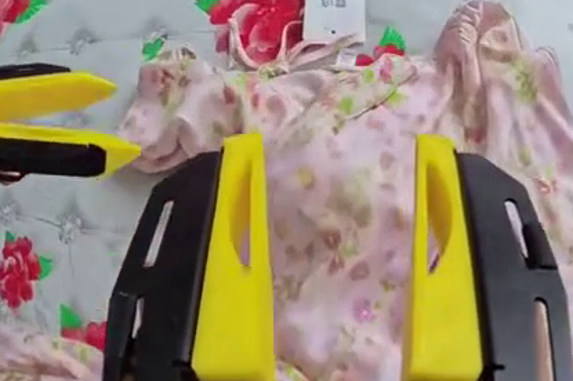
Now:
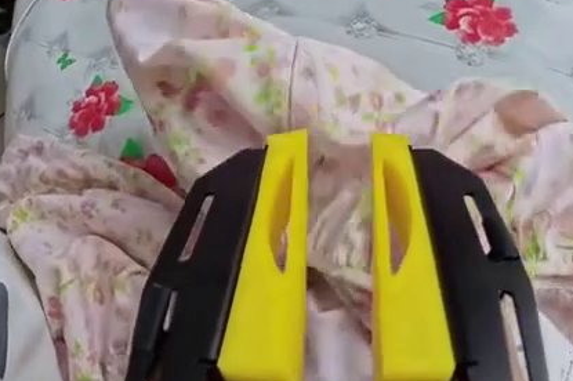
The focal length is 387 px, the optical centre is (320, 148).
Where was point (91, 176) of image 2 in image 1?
[41, 362]
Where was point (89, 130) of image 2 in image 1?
[20, 299]
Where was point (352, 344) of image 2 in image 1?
out of view
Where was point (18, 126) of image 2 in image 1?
out of view
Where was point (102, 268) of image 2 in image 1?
out of view
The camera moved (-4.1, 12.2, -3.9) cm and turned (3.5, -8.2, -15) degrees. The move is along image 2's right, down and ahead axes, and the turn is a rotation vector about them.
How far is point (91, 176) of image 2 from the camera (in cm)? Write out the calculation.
Same point in image 1: (41, 362)
Lens distortion: too large to triangulate
Depth by eye ≈ 34.8 cm
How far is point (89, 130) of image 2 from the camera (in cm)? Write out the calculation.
Same point in image 1: (20, 299)
Lens distortion: too large to triangulate
Depth by eye ≈ 41.2 cm
